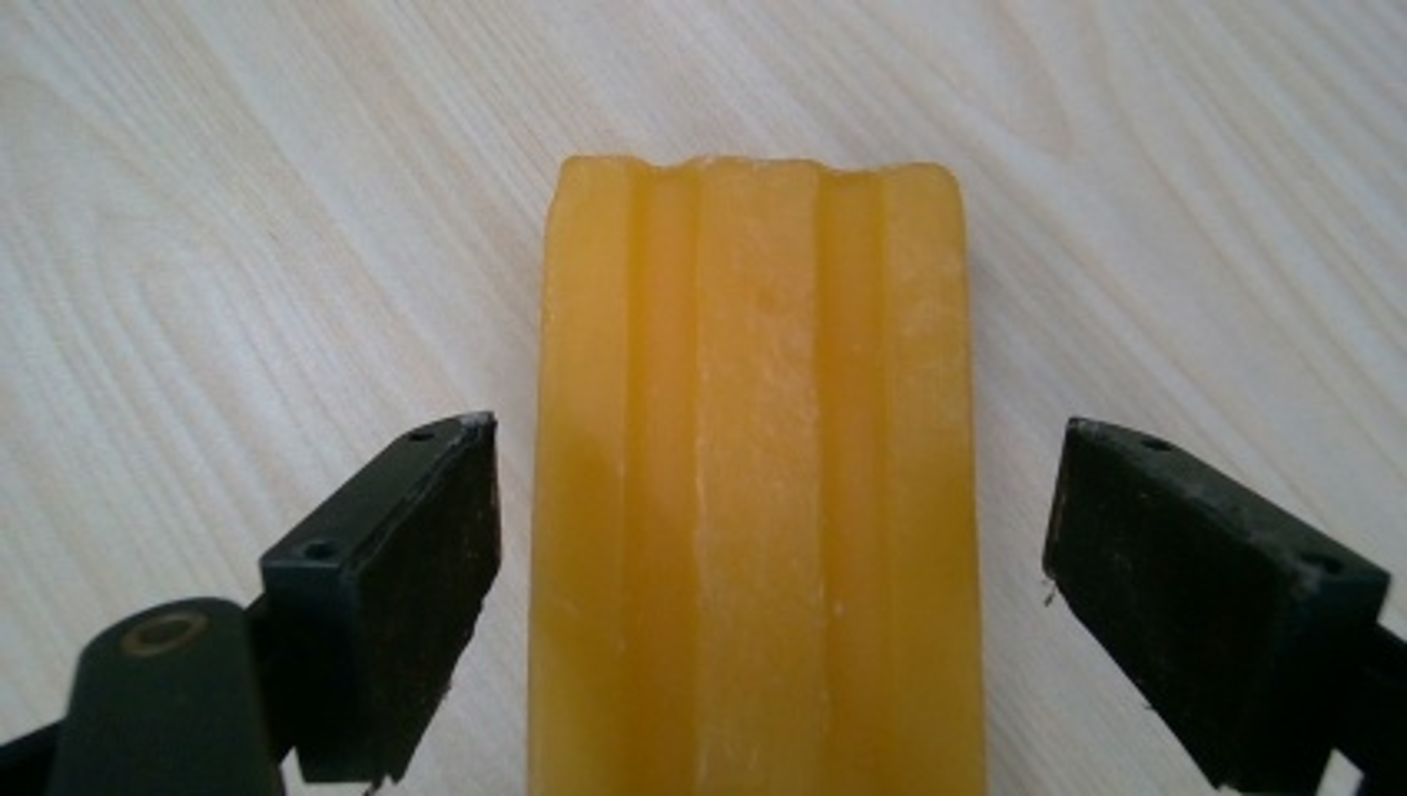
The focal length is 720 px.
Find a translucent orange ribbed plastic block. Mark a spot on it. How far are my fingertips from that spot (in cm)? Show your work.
Where the fingertips would meet: at (759, 439), depth ≈ 11.2 cm
Translucent orange ribbed plastic block: at (758, 625), depth ≈ 11.2 cm
Ahead = object depth - fingertip depth = 11.2 - 11.2 = 0.0 cm
Right of the fingertips ≈ 0.0 cm
Down from the fingertips ≈ 2.9 cm
Distance = √(ahead² + right² + down²) = √(0.0² + 0.0² + 2.9²) = 2.9 cm
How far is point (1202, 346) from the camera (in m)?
0.150
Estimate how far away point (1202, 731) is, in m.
0.069
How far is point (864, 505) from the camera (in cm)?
11.5
